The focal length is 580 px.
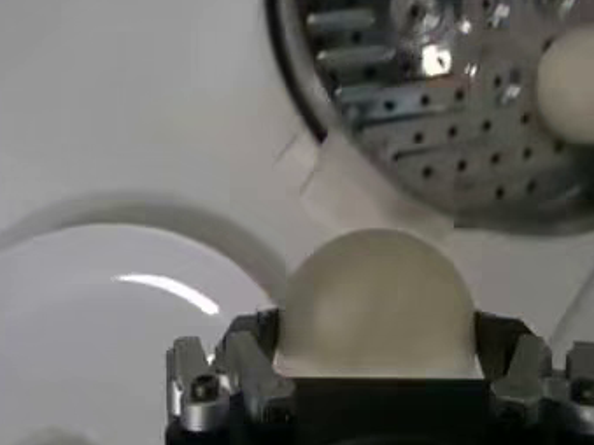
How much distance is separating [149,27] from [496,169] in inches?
11.85

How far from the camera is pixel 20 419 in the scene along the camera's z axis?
0.476 m

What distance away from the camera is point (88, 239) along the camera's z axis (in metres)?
0.459

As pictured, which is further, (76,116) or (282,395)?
(76,116)

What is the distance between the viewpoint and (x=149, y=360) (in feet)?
1.601

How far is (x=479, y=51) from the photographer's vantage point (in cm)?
37.1

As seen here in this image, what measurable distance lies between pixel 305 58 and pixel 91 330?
302 mm

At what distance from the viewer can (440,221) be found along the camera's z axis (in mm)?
314

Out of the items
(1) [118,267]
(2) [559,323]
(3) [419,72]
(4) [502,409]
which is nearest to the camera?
(4) [502,409]

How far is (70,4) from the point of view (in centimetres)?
47.1

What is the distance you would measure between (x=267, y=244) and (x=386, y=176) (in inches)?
8.67

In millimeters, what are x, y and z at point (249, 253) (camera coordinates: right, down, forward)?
(-39, 25, 501)

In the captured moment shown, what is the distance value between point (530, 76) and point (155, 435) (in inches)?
15.82

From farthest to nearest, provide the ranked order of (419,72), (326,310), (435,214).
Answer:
(419,72) > (435,214) > (326,310)

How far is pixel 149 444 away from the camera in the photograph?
493 millimetres

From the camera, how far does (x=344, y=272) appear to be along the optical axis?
0.753 feet

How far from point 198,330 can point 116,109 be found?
191 millimetres

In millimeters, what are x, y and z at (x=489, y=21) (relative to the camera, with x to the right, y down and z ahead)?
(129, -134, 370)

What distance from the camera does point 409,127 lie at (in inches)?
14.51

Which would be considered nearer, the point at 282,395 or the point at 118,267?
the point at 282,395

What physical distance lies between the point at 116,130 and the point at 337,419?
386 millimetres

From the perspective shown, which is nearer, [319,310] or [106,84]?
[319,310]

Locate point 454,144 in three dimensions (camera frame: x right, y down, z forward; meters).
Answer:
(0.105, -0.052, 0.374)
